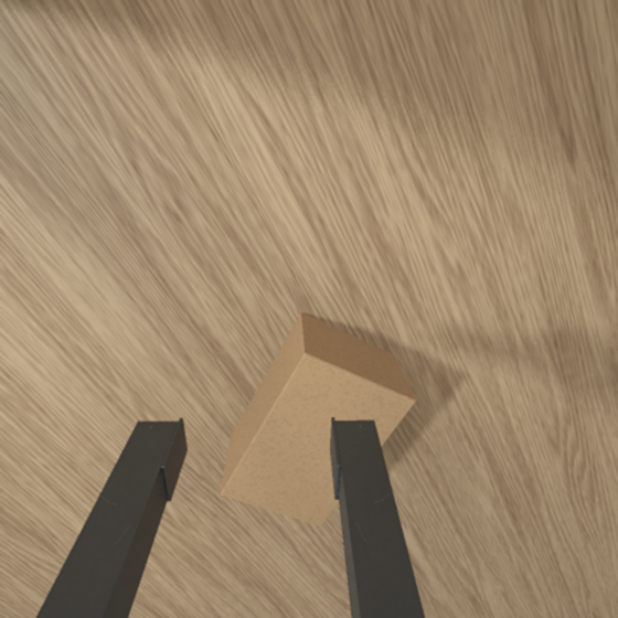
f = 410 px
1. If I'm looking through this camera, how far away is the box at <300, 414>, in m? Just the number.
0.258
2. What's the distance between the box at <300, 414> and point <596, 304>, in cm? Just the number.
23.5
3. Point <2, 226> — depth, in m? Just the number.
0.256
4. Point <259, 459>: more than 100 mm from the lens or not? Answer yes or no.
Yes
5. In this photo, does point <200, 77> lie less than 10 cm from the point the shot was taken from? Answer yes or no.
No
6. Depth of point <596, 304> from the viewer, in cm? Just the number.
30.4
